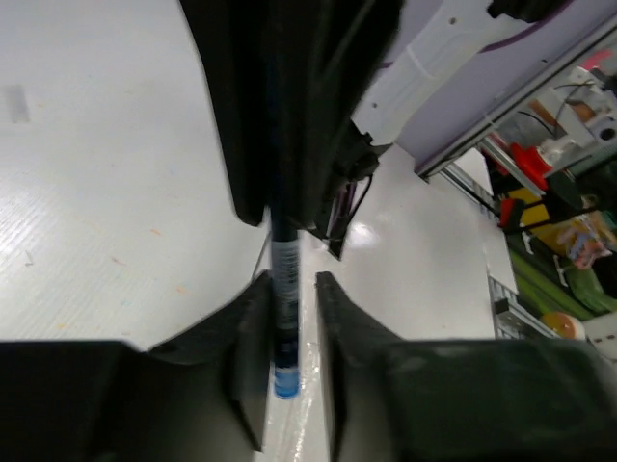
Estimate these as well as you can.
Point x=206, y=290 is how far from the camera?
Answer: 40.5cm.
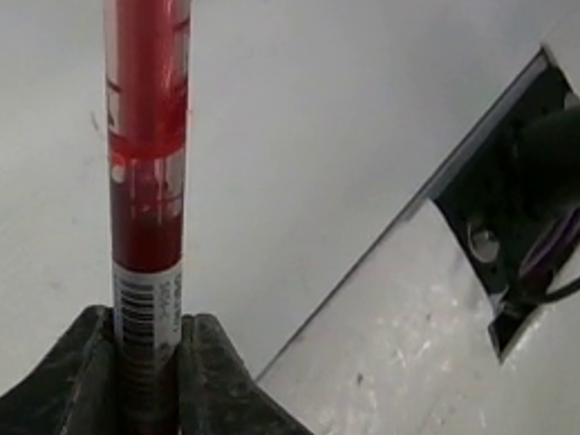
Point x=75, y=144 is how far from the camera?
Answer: 35.8cm.
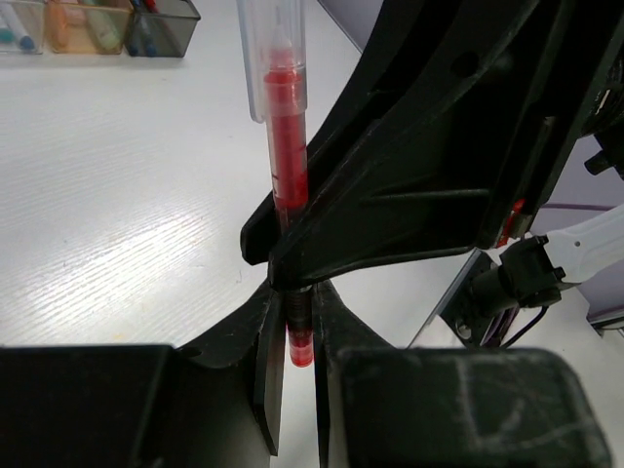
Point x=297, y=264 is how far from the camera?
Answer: 10.8cm.
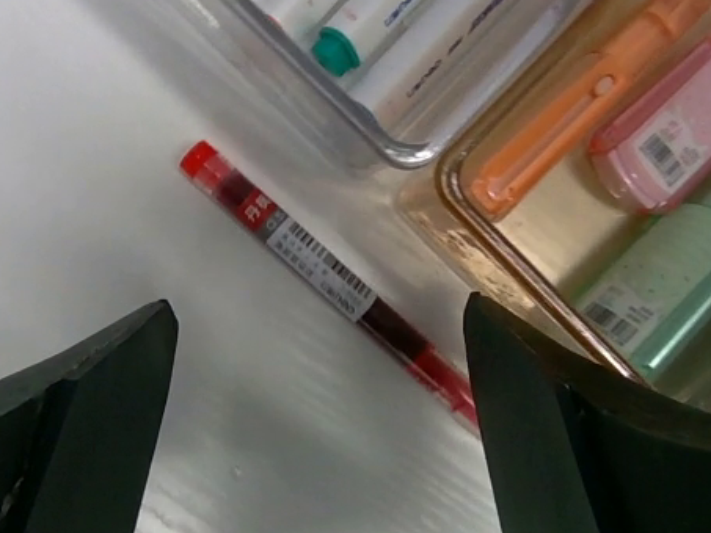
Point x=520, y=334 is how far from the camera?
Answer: 11.5cm.
